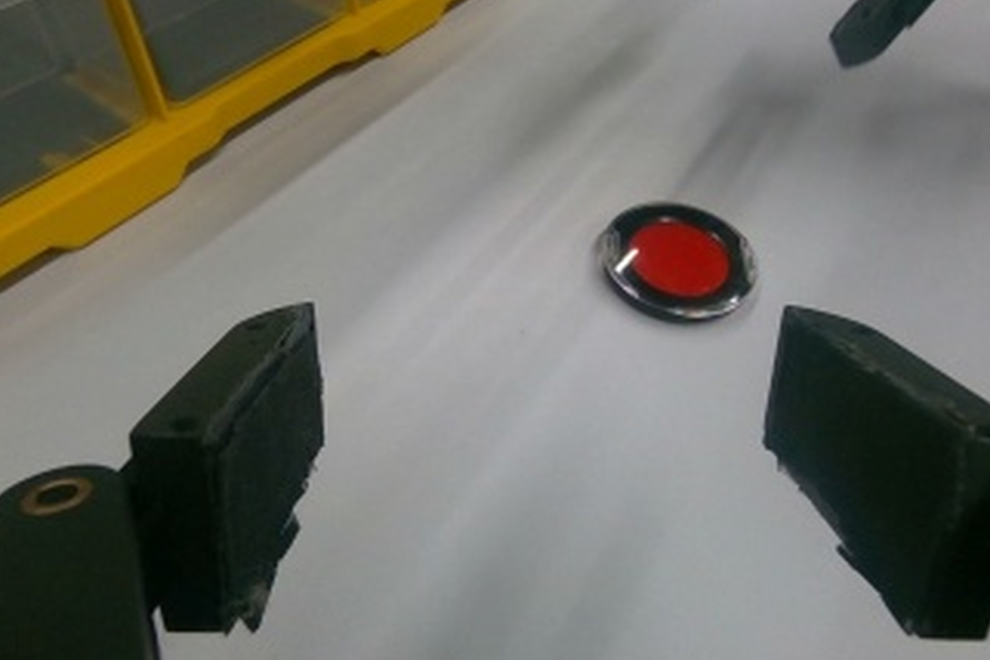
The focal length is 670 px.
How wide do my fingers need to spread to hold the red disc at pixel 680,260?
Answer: 3.9 cm
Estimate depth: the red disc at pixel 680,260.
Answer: 27.2 cm
